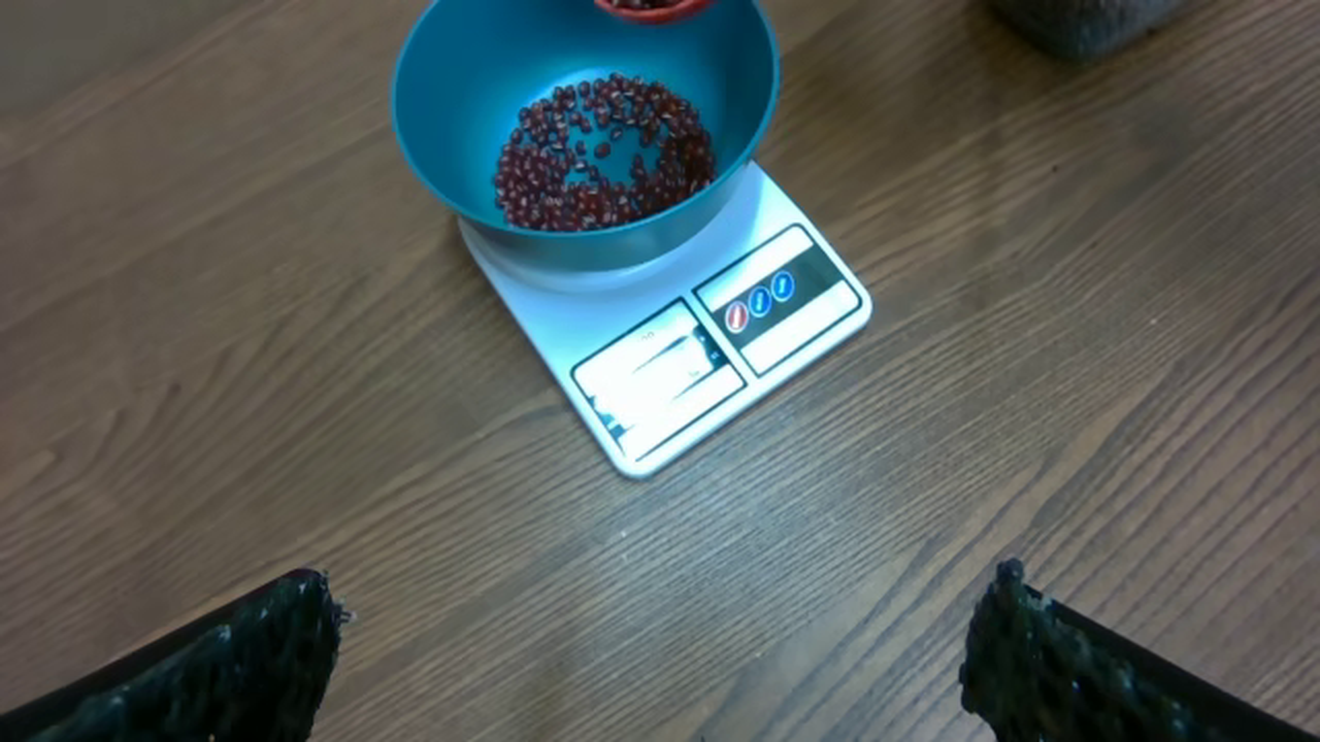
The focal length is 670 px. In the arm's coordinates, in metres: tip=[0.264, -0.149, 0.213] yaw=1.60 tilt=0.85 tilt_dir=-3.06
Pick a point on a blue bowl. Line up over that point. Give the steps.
Blue bowl: at (491, 50)
Spot straight below the gripper: (687, 635)
Offset right in the image ≈ -0.095 m
Offset up in the image ≈ 0.271 m
Image right, in the arm's axes = (cos(yaw), sin(yaw)) = (cos(1.60), sin(1.60)) = (-0.029, 1.000)
Image up, in the arm's axes = (-sin(yaw), cos(yaw)) = (-1.000, -0.029)
Move = offset right · image right + offset up · image up = -0.095 · (-0.029, 1.000) + 0.271 · (-1.000, -0.029) = (-0.268, -0.103) m
New position = tip + move = (0.264, -0.149) + (-0.268, -0.103) = (-0.004, -0.252) m
Distance to move = √((-0.268)² + (-0.103)²) = 0.287 m
Lined up before the move (within 0.02 m)? 0.287 ≥ 0.02, so no
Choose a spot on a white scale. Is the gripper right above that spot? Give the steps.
White scale: at (671, 339)
Spot straight below the gripper: (687, 635)
Offset right in the image ≈ -0.007 m
Offset up in the image ≈ 0.135 m
Image right, in the arm's axes = (cos(yaw), sin(yaw)) = (cos(1.60), sin(1.60)) = (-0.029, 1.000)
Image up, in the arm's axes = (-sin(yaw), cos(yaw)) = (-1.000, -0.029)
Move = offset right · image right + offset up · image up = -0.007 · (-0.029, 1.000) + 0.135 · (-1.000, -0.029) = (-0.135, -0.011) m
New position = tip + move = (0.264, -0.149) + (-0.135, -0.011) = (0.129, -0.160) m
Distance to move = √((-0.135)² + (-0.011)²) = 0.135 m
Lined up (within 0.02 m)? 0.135 ≥ 0.02, so no
